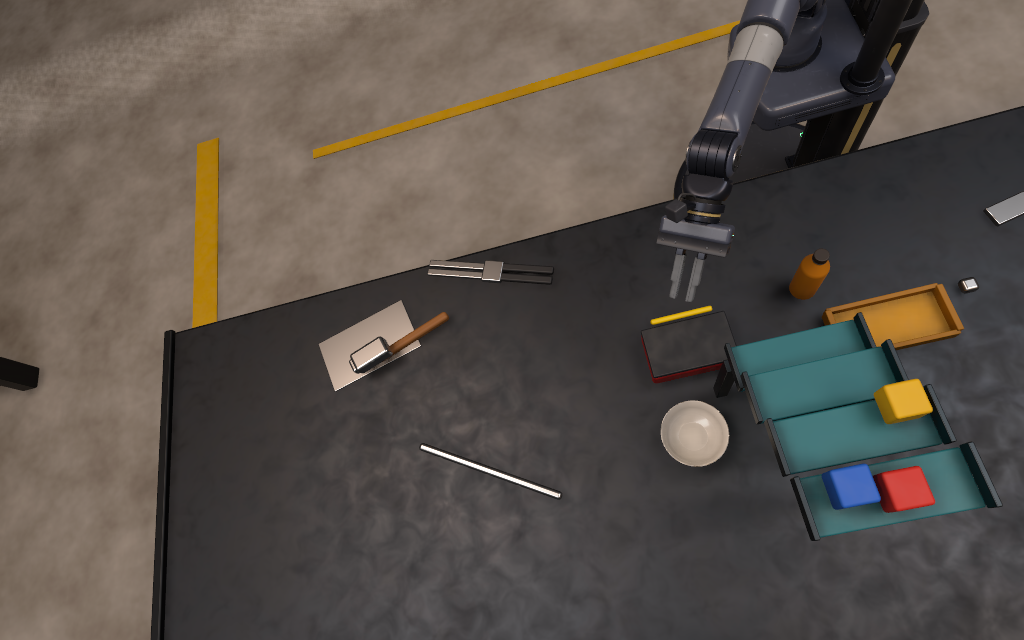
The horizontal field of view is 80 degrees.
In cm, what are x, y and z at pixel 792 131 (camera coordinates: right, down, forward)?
(96.9, -65.1, 210.3)

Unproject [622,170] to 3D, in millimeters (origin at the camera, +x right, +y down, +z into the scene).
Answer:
(452, -612, 2490)

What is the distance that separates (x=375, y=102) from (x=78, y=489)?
6.971 ft

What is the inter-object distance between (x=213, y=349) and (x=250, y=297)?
1.15 metres

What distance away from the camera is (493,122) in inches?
106.87

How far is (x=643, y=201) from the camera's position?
2422mm

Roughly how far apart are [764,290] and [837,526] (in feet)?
2.06

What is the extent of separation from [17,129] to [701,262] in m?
4.05

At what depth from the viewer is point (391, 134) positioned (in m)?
2.81

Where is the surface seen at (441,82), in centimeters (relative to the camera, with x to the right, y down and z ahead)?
(-33.1, -111.6, 285.9)

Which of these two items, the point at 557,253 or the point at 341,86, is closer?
the point at 557,253

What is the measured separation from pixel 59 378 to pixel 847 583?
3.13 meters

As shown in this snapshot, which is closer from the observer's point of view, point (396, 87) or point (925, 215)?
point (925, 215)

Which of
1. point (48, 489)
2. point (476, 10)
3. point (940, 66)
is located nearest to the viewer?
point (940, 66)

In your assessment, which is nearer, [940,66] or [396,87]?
[940,66]

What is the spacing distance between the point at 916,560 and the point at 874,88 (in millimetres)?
983

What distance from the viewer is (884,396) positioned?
0.87 meters

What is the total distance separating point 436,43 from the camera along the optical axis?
295.0 cm

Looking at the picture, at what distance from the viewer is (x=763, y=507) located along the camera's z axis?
3.913 ft

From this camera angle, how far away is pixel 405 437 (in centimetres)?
140.2

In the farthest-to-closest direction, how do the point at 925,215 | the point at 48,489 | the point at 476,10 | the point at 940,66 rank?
the point at 476,10, the point at 48,489, the point at 940,66, the point at 925,215

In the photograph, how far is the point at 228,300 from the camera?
106.24 inches

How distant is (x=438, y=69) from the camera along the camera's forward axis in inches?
113.81
